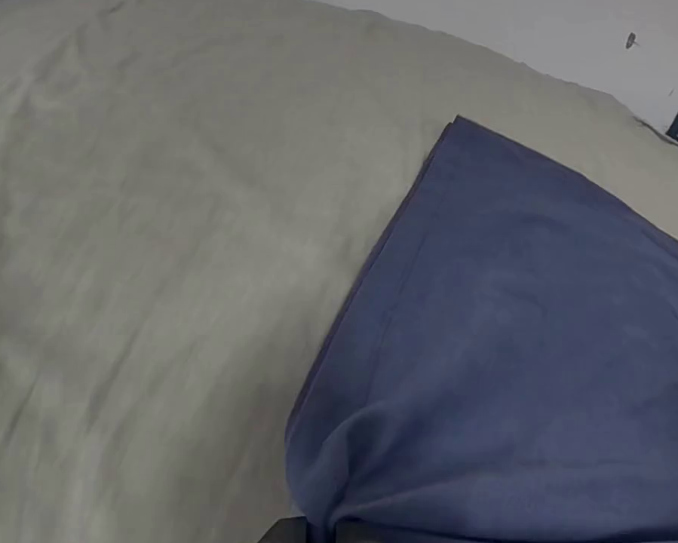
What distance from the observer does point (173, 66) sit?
397 millimetres

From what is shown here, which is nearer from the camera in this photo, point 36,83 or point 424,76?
point 36,83

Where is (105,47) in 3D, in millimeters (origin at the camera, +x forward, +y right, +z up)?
(423, -271, 279)

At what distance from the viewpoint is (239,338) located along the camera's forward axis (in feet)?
0.645

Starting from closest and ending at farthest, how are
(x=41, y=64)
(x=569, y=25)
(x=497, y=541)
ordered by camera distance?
(x=497, y=541) → (x=41, y=64) → (x=569, y=25)

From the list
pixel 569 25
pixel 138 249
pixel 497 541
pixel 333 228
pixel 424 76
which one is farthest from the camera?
pixel 569 25

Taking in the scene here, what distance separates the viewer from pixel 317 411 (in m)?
0.174

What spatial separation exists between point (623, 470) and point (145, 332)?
0.267 meters

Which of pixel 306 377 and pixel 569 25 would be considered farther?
pixel 569 25

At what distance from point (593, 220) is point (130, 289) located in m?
0.369

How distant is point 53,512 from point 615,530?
0.868ft

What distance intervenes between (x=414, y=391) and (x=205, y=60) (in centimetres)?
40.8

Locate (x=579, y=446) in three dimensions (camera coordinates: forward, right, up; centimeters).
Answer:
(19.5, 13.2, -9.0)

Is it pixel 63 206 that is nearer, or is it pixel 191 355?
pixel 191 355

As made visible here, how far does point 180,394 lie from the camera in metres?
0.170

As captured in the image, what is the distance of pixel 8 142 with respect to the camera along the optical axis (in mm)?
269

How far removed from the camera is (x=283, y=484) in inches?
6.03

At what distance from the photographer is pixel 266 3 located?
70.7 cm

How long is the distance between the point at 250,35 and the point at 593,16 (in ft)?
2.711

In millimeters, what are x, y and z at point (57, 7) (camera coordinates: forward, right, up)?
(569, -485, 496)

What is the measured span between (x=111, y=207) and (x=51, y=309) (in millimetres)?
82

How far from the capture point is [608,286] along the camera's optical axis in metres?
0.288

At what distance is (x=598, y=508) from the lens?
17.1cm
